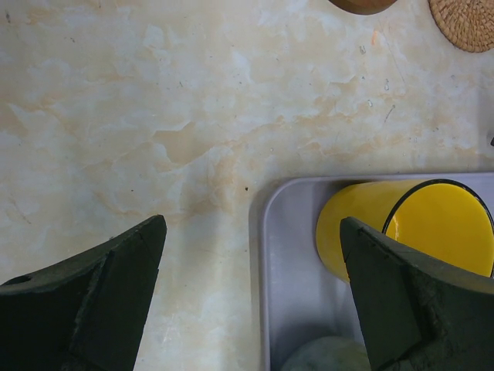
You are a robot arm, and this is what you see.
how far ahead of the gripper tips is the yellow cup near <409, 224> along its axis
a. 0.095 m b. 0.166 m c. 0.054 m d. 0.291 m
c
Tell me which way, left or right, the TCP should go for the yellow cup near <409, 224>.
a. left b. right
b
